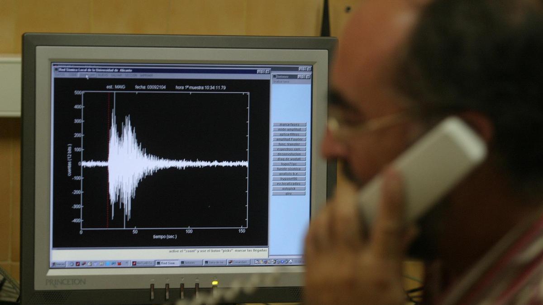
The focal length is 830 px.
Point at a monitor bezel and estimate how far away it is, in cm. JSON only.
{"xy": [31, 159], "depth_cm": 113.5}
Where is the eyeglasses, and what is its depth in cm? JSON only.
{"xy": [361, 127], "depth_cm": 88.1}
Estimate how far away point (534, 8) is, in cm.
81.1
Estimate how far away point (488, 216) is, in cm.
86.7
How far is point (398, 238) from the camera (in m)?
0.860
